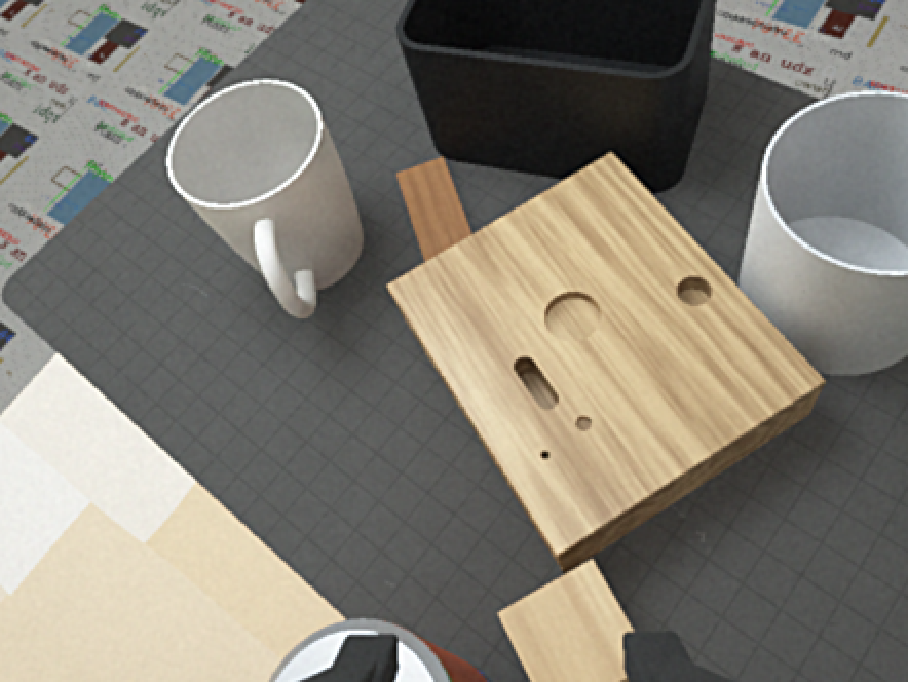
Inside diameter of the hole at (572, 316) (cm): 2.7 centimetres
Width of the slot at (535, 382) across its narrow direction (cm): 1.0 centimetres
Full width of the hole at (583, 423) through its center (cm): 0.7 centimetres
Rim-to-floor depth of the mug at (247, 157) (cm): 8.8 centimetres
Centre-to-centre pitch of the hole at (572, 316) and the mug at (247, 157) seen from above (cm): 17.6 centimetres
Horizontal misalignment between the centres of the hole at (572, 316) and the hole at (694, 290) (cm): 5.9 centimetres
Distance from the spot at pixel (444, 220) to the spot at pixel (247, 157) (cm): 11.8 centimetres
